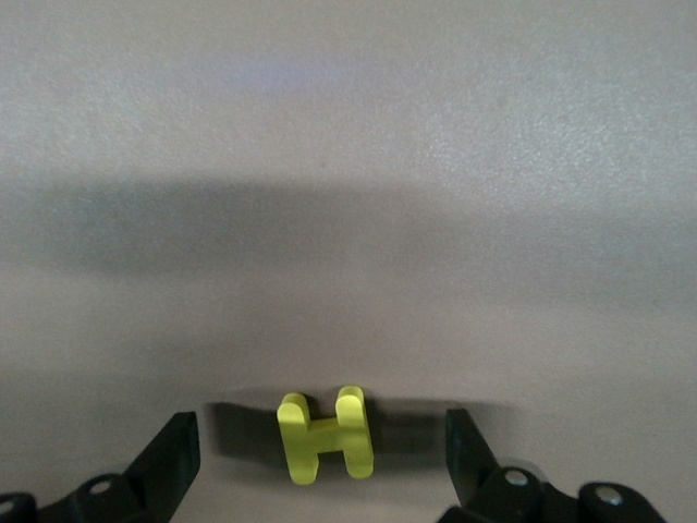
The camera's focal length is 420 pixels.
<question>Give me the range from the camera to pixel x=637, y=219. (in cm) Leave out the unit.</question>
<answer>13.3</answer>
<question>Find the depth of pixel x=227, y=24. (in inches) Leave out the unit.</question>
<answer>5.1</answer>
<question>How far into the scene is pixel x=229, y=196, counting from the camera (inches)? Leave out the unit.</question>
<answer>5.4</answer>
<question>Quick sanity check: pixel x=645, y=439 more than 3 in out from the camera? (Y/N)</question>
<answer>Y</answer>
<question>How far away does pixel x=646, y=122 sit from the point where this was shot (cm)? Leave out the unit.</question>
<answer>12.8</answer>
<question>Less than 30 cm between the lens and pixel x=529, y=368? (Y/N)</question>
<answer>Y</answer>
